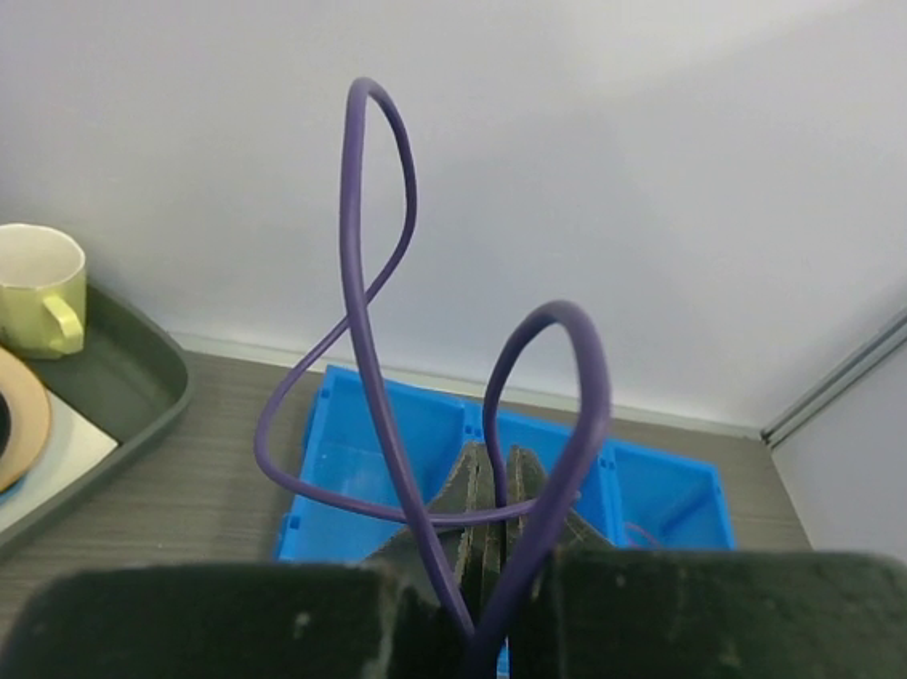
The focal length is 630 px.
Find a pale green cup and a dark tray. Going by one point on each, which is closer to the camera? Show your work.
Pale green cup: pixel (39, 290), depth ≈ 52.2 cm
Dark tray: pixel (112, 401), depth ≈ 60.3 cm
Compare the depths: 52.2 < 60.3
Answer: pale green cup
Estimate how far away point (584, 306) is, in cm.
76.7
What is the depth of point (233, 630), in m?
0.032
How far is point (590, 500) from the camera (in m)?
0.662
